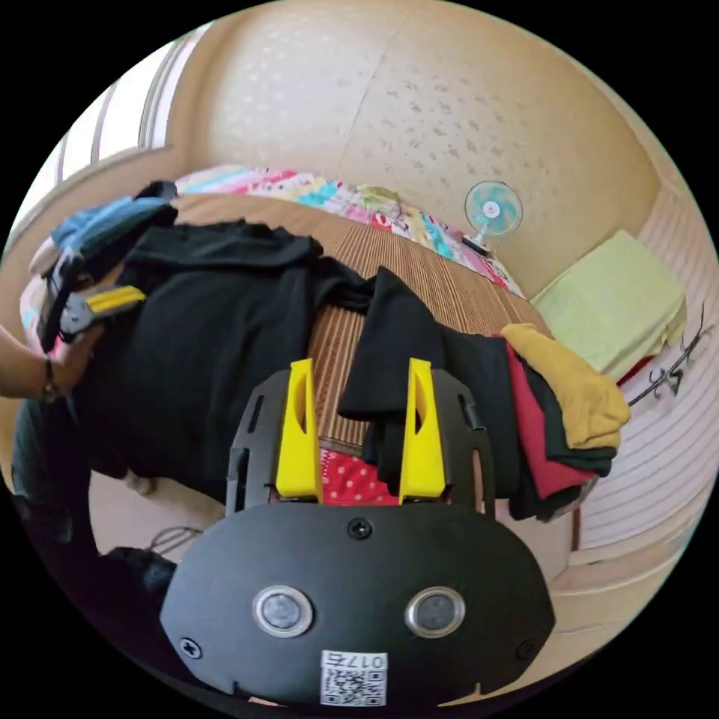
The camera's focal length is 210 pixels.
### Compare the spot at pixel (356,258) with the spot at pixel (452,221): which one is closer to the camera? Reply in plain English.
The nearer to the camera, of the spot at pixel (356,258) and the spot at pixel (452,221), is the spot at pixel (356,258).

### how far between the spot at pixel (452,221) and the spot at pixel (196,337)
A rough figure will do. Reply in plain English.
The 3D distance between the spot at pixel (452,221) and the spot at pixel (196,337) comes to 181cm.

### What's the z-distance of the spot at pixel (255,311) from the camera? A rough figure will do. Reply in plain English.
From the viewpoint of this photo, the spot at pixel (255,311) is 32cm away.

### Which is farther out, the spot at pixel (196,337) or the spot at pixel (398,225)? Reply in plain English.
Between the spot at pixel (196,337) and the spot at pixel (398,225), the greater distance from the camera belongs to the spot at pixel (398,225).

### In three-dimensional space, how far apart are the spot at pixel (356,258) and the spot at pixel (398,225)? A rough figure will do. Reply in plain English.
The spot at pixel (356,258) and the spot at pixel (398,225) are 58cm apart.

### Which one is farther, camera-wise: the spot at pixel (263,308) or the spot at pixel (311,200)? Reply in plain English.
Of the spot at pixel (263,308) and the spot at pixel (311,200), the more distant from the viewpoint is the spot at pixel (311,200).

